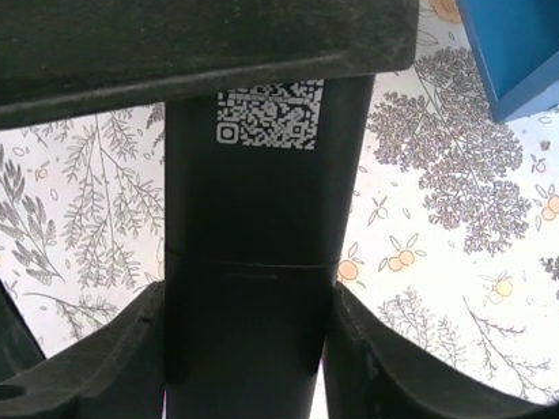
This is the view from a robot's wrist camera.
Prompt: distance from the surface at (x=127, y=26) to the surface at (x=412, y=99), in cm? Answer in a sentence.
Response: The direct distance between the surface at (x=127, y=26) and the surface at (x=412, y=99) works out to 28.5 centimeters.

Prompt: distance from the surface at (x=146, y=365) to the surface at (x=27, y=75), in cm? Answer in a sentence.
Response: The direct distance between the surface at (x=146, y=365) and the surface at (x=27, y=75) works out to 6.1 centimeters.

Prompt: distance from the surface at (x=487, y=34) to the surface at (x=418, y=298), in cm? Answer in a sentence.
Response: The direct distance between the surface at (x=487, y=34) and the surface at (x=418, y=298) works out to 16.5 centimeters.

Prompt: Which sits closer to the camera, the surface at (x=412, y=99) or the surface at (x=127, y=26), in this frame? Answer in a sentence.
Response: When the surface at (x=412, y=99) and the surface at (x=127, y=26) are compared by distance to the camera, the closer is the surface at (x=127, y=26).

